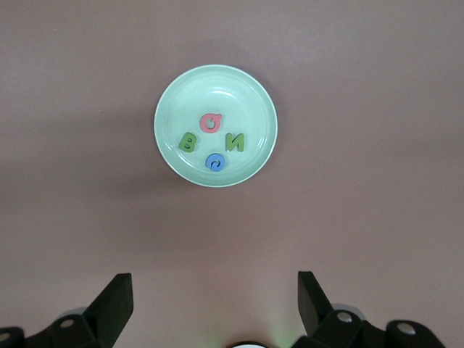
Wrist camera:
Question: To point the jaws dead-on at the mint green plate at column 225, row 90, how much should they move horizontally and vertically in the gripper's frame? Reply in plain English.
Answer: Shift 0.0 cm right and 16.0 cm up.

Question: depth from camera for the mint green plate
Reply in plain English.
Answer: 44.9 cm.

